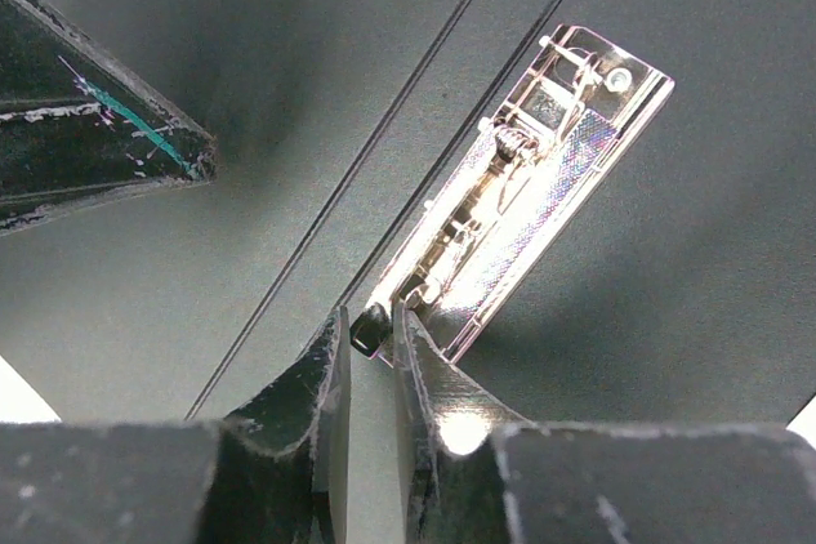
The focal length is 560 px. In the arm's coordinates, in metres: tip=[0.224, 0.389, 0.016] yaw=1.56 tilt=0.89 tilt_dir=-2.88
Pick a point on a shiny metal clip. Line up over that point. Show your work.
Shiny metal clip: pixel (521, 195)
Spot straight below the gripper: (384, 318)
Error right in the image ≈ 0.038 m
Error up in the image ≈ 0.033 m
Image right, in the arm's axes = (cos(yaw), sin(yaw)) = (cos(1.56), sin(1.56)) = (0.011, 1.000)
Image up, in the arm's axes = (-sin(yaw), cos(yaw)) = (-1.000, 0.011)
Move = error right · image right + error up · image up = 0.038 · (0.011, 1.000) + 0.033 · (-1.000, 0.011) = (-0.033, 0.038) m
Goal = tip + move = (0.224, 0.389) + (-0.033, 0.038) = (0.191, 0.427) m
Length of the move = √((-0.033)² + 0.038²) = 0.050 m
Lined up to begin with (within 0.02 m)? 0.050 ≥ 0.02, so no
